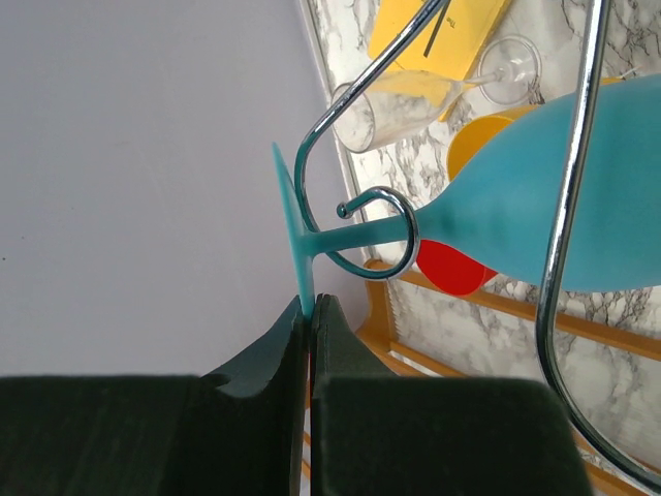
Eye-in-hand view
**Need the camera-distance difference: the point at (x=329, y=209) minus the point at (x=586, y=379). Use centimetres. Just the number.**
23.5

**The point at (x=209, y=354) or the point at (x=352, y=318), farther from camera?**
point at (x=352, y=318)

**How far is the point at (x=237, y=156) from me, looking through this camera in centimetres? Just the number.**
61.4

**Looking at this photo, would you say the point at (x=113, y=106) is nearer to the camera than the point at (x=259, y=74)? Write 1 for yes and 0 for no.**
1

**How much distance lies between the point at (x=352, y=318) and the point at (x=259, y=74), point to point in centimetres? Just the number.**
45.2

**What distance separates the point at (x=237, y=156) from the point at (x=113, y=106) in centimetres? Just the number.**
17.4

